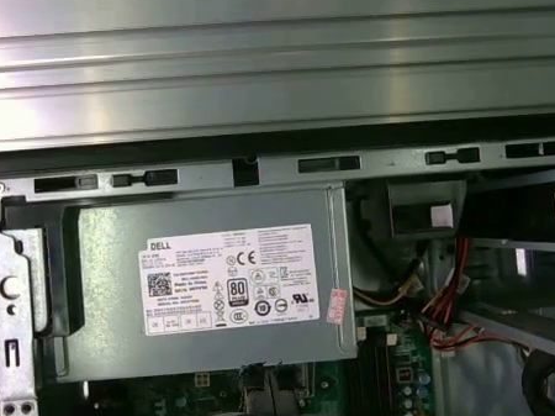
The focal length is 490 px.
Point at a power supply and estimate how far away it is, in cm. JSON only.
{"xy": [209, 284], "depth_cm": 21.5}
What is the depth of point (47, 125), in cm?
37.1
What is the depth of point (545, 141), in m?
0.212
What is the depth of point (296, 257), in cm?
21.6
